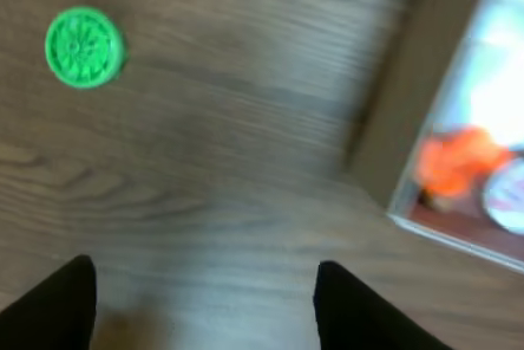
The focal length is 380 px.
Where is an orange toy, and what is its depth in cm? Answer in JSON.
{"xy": [462, 155], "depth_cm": 20.5}
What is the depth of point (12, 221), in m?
0.298
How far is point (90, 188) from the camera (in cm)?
28.7
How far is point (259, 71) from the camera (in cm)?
26.1
